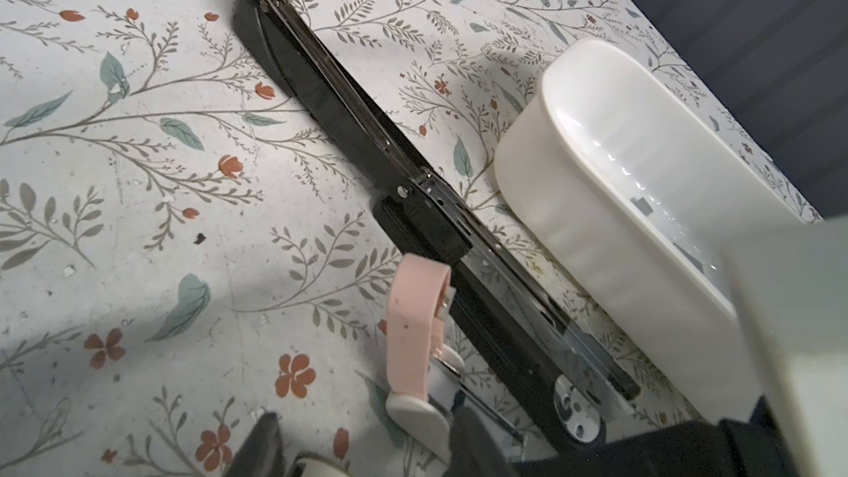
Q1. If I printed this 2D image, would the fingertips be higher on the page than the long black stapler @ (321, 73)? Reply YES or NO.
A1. NO.

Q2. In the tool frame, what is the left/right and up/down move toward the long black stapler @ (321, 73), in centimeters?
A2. Left by 2.0 centimeters, up by 2.5 centimeters.

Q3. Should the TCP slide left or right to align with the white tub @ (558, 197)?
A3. Right.

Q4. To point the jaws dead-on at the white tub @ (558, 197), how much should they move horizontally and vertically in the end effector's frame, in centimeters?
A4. Right by 11.1 centimeters, down by 3.7 centimeters.

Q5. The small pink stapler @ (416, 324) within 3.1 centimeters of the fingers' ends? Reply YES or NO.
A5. NO.

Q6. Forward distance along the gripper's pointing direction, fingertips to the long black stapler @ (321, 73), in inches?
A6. 6.9 inches.

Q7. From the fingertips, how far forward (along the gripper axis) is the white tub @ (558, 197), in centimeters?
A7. 16.0 centimeters.

